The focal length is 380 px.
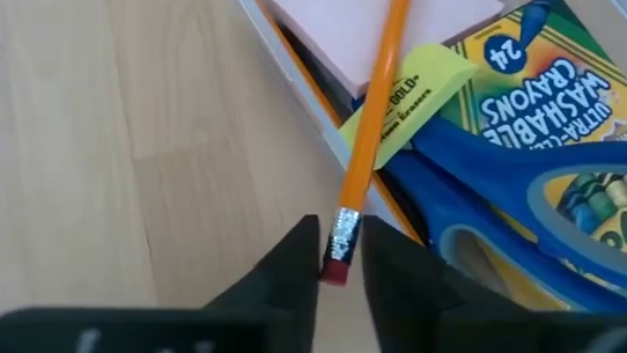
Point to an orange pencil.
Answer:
(371, 118)

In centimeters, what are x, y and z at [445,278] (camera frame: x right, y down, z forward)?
(2.5, 1.9, 7.1)

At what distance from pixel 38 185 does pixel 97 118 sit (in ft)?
0.119

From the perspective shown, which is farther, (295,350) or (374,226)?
(374,226)

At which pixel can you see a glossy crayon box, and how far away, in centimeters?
(558, 78), 13.7 centimeters

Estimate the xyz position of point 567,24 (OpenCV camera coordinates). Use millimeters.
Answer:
(96, -57, 143)

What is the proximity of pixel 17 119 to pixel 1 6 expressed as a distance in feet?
0.187

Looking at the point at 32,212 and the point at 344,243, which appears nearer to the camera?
the point at 344,243

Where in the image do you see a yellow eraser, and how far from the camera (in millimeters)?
(412,100), 127 millimeters

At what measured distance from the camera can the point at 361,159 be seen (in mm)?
106

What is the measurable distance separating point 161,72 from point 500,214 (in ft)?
0.485

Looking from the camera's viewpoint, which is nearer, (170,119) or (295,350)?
(295,350)

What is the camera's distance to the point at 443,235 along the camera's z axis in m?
0.136

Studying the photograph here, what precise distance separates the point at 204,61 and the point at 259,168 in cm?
5.5

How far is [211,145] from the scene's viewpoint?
159mm

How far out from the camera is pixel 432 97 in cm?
12.6

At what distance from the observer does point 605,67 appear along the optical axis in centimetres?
14.0

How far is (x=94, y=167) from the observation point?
155 millimetres

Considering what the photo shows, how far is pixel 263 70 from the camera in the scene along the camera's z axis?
0.550 feet

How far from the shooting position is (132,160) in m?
0.156
